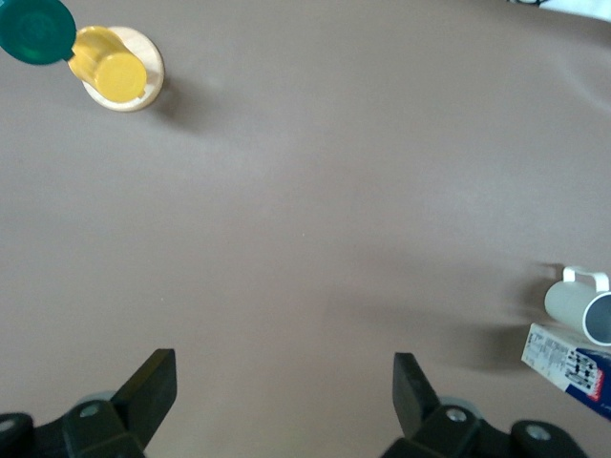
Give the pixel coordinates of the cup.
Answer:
(577,305)

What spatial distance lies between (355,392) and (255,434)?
19.9 centimetres

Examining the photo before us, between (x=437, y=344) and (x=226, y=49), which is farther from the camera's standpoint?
(x=437, y=344)

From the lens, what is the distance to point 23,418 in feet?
0.325

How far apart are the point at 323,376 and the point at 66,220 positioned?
51.9 centimetres

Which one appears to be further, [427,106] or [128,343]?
[128,343]

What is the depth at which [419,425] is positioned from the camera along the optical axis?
115mm

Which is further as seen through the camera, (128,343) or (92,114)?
(128,343)

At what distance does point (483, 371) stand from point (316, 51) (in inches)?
24.65

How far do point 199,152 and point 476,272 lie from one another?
51.7 cm

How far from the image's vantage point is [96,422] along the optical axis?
9.9 cm

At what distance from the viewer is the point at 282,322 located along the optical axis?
64.7cm

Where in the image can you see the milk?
(573, 368)

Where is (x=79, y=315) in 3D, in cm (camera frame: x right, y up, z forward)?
(-40.1, -14.4, 64.3)

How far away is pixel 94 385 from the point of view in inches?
25.88

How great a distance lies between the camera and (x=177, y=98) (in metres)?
0.605

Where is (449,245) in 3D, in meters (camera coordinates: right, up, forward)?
(0.242, -0.022, 0.634)

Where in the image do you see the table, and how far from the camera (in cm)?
(285,377), 65.8 cm

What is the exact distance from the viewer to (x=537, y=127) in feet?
2.015

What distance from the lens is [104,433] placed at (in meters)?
0.093
